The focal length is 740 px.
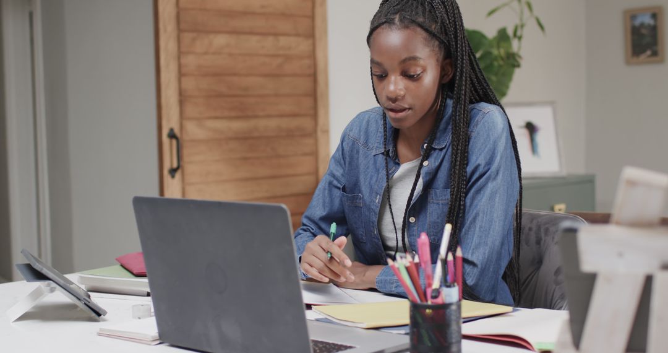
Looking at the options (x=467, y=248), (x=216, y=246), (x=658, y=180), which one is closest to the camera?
(x=658, y=180)

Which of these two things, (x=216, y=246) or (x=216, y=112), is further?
(x=216, y=112)

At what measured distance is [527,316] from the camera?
1184mm

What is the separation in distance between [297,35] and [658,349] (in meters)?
3.15

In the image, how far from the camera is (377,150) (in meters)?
1.69

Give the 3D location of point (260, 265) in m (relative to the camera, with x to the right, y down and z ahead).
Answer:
(-0.09, 0.11, 0.94)

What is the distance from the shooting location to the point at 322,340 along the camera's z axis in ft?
3.49

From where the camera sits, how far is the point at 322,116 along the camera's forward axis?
3715mm

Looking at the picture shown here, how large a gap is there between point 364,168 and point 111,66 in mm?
2012

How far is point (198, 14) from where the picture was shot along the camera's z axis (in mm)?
3273

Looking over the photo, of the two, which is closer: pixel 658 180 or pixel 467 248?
pixel 658 180

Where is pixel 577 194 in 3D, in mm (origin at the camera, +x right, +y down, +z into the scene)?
(1234, 89, 3777)

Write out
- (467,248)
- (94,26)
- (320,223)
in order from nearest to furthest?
(467,248) → (320,223) → (94,26)

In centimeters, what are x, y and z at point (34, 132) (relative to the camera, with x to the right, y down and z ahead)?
(-162, -24, 403)

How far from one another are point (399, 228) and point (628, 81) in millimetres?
3709

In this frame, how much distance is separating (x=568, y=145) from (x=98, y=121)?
304cm

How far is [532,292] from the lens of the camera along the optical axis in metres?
1.57

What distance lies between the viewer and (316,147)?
3740 millimetres

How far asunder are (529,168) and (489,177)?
95.0 inches

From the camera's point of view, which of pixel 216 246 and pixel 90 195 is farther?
pixel 90 195

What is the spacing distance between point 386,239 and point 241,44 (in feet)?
6.61

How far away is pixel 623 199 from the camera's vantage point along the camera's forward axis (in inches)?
23.3

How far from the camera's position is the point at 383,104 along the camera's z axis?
1.51 meters
